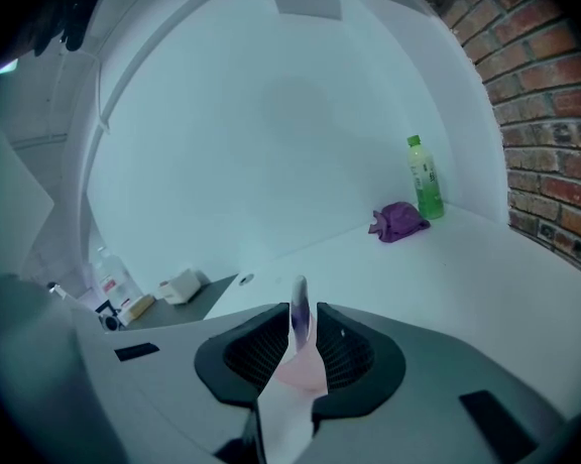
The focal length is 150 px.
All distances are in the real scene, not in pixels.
The Euclidean distance from the spot at <202, 141> to the spot at <348, 171> measures 53.0 cm.
The depth of the spot at <348, 171> is 42.1 cm.
The additional distance from the camera to the spot at <195, 268>, beyond the spot at <163, 184>, is 12.5 cm.
